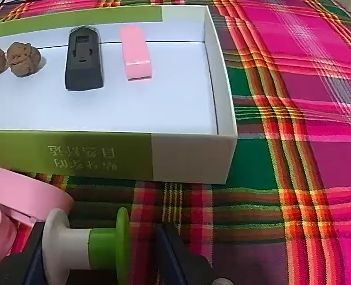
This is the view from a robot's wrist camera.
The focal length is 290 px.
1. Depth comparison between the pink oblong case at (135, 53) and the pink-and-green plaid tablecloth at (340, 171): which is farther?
the pink oblong case
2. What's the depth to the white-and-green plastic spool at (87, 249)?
roughly 10 centimeters
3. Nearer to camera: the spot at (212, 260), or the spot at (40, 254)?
the spot at (40, 254)
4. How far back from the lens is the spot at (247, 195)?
roughly 15 centimeters
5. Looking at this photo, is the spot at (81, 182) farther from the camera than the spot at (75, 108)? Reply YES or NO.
NO
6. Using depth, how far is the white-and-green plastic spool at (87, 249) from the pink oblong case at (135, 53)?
roughly 14 centimeters
